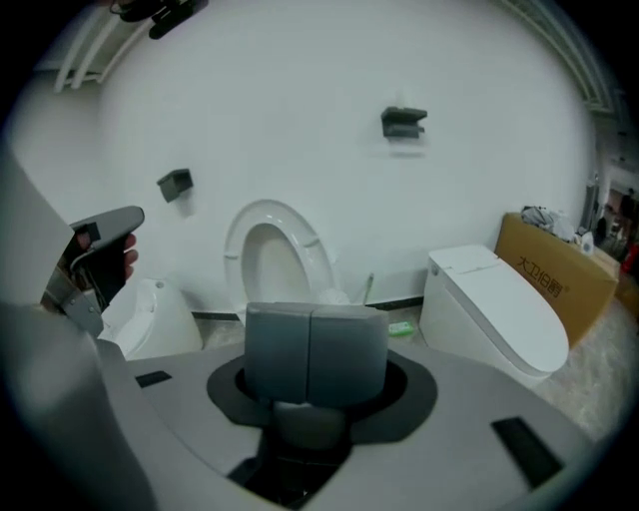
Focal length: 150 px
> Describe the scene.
A fisheye view shows white toilets lined up along a plain white wall with dark fixtures mounted on it. The middle toilet has its lid up, and a cardboard box with items on top stands to the right. A grey gripper device fills the foreground, with someone's fingers visible at the left.
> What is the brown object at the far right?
A cardboard box
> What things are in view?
White toilets, a cardboard box, dark wall fixtures, a thin upright stick, a green and white item on the floor, a person's fingers and a grey gripper.
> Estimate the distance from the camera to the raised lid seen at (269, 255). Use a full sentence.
The distance from the camera to the raised lid seen at (269, 255) is 461 millimeters.
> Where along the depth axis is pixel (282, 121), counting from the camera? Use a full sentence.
Pixel (282, 121) lies at roughly 481 millimeters from the camera.
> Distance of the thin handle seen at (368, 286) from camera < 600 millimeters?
no
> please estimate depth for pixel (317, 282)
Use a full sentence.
As far as I can tell, pixel (317, 282) is 413 millimeters from the camera.
